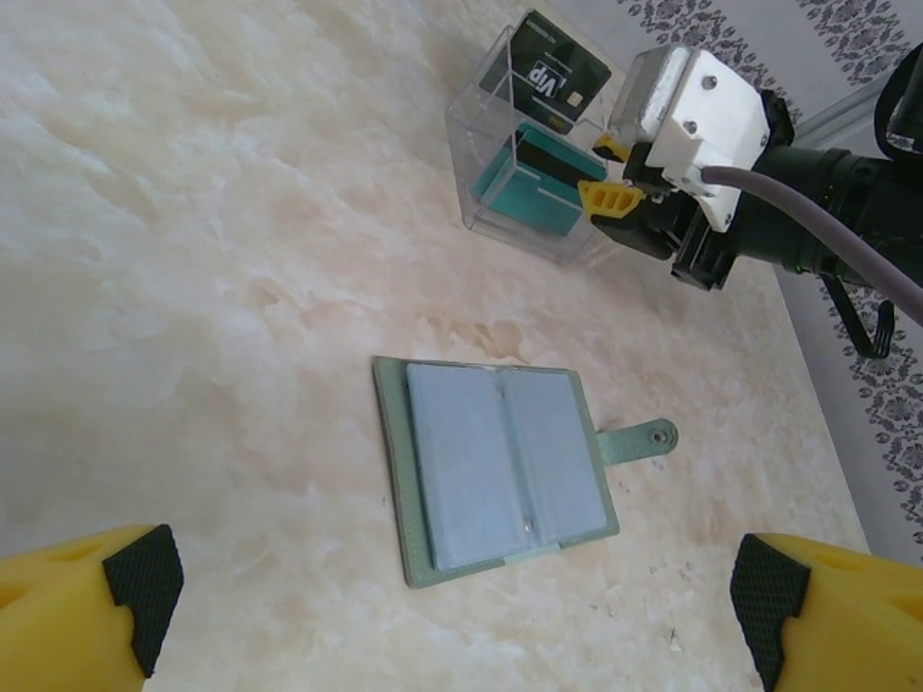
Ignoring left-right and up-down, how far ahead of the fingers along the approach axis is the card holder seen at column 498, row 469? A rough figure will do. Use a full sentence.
The forward distance from the fingertips along the approach axis to the card holder seen at column 498, row 469 is 16 cm.
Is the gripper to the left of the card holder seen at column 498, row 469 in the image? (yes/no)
yes
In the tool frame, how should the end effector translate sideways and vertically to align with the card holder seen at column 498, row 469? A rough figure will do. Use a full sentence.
The sideways and vertical offset from the gripper's axis to the card holder seen at column 498, row 469 is 2 cm to the right and 11 cm down.
